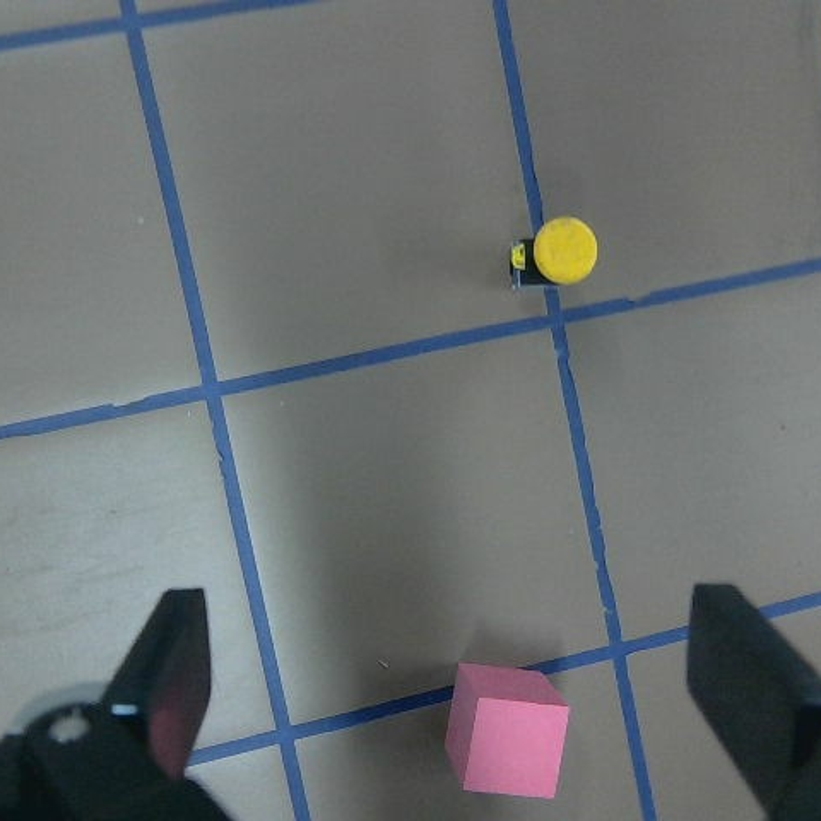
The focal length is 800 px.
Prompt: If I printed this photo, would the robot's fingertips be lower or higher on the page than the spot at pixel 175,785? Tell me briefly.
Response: In the photo, the robot's fingertips appear higher than the spot at pixel 175,785.

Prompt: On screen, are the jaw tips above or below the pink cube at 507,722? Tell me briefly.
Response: In the picture, the jaw tips are above the pink cube at 507,722.

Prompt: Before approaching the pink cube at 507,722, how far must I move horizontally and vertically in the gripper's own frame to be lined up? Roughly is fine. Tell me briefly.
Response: Move 5 centimeters to the right and 22 centimeters down.

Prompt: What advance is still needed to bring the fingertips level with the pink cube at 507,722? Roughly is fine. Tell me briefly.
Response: About 29 centimeters, forward only.

